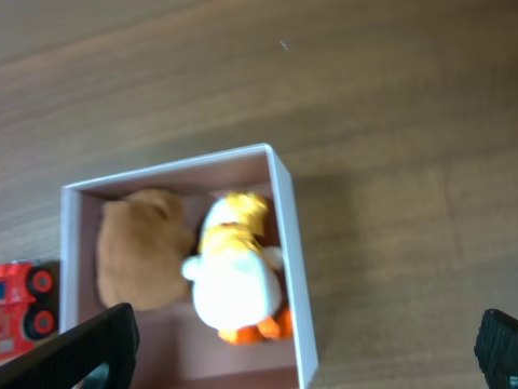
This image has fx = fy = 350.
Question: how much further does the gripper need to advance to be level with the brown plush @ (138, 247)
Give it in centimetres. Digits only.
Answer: 17.0

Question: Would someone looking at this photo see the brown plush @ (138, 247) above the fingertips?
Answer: yes

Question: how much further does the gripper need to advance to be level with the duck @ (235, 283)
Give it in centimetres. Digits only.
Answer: 16.1

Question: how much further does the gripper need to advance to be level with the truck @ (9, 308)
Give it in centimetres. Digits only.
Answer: 18.6

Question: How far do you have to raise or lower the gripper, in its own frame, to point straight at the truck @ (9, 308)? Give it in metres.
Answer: down 0.170

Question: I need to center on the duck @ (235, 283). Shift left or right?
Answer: left

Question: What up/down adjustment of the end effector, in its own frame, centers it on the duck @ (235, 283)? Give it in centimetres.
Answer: down 11.8

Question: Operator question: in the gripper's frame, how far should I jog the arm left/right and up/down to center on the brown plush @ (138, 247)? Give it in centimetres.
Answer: left 14.5; down 8.9

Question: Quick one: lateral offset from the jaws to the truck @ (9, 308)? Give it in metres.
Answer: left 0.296

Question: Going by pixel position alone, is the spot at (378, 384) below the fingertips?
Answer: yes

